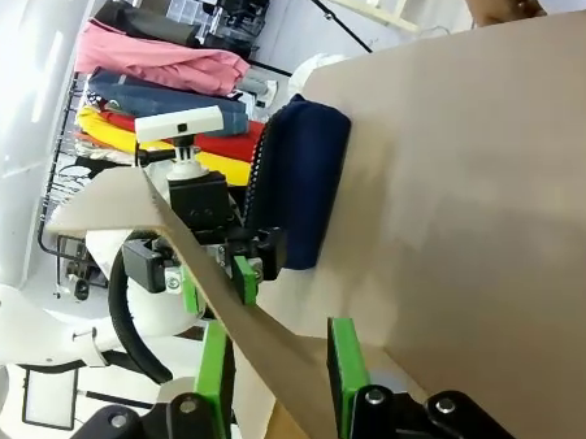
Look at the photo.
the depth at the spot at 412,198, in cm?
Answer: Approximately 41.1 cm.
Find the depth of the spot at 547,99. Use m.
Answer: Approximately 0.274 m.
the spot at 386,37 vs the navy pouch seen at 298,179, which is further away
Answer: The spot at 386,37.
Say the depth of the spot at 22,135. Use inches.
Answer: Approximately 173.4 in.
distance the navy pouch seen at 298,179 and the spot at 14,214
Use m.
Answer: Approximately 5.319 m.
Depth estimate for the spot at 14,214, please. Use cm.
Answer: Approximately 479.2 cm.
